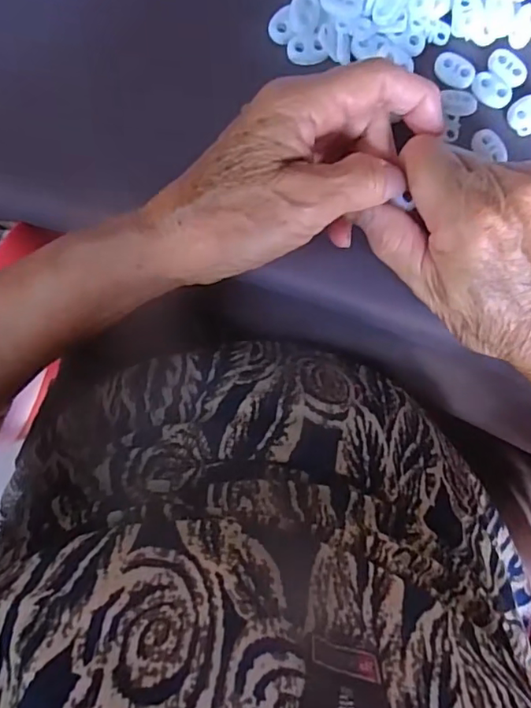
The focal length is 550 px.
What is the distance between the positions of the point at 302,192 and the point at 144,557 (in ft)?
0.480

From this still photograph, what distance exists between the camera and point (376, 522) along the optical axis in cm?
24.9

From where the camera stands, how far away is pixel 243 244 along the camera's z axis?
0.211 metres

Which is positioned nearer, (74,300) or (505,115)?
(74,300)

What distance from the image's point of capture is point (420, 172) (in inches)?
9.04

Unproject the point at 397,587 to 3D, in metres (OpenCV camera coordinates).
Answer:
(0.054, 0.094, 0.220)

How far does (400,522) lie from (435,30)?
25.7cm

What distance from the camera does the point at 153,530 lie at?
21.4 cm

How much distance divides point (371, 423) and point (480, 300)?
91mm

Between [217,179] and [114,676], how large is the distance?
168 mm

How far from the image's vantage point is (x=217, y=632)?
0.177 metres

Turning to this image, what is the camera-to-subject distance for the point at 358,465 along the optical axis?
267 mm

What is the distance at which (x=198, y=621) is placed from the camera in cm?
17.8

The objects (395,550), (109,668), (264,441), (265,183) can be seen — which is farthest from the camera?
(264,441)

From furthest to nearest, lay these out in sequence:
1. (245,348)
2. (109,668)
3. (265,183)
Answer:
1. (245,348)
2. (265,183)
3. (109,668)

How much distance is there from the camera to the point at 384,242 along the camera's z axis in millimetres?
240

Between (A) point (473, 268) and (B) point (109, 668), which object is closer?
(B) point (109, 668)

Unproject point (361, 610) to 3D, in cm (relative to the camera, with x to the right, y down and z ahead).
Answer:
(3.7, 9.7, 20.8)

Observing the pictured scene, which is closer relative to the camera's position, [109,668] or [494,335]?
[109,668]

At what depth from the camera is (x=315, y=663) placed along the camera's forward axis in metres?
0.183

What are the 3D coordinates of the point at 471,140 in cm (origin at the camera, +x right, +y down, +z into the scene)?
(11.2, -11.6, 28.7)

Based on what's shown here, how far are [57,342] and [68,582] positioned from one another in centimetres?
9.8

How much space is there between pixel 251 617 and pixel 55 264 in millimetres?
153
